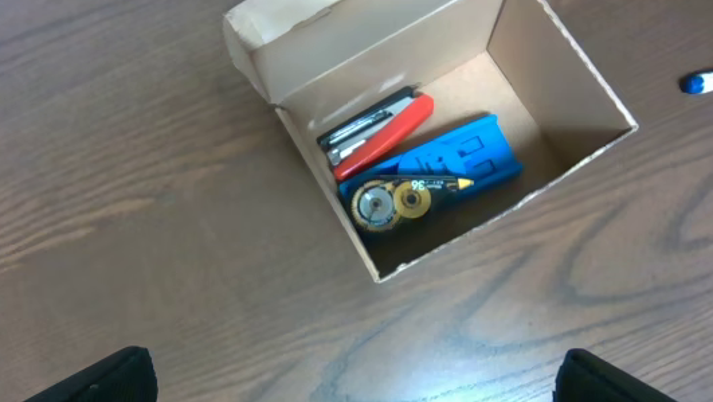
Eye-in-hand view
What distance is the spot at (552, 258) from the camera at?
356 mm
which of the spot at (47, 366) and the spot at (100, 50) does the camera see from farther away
The spot at (100, 50)
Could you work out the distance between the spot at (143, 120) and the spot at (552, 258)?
385 mm
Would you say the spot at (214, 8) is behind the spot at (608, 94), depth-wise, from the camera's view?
Yes
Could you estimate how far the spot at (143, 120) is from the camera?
409 mm
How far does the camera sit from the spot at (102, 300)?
379 mm
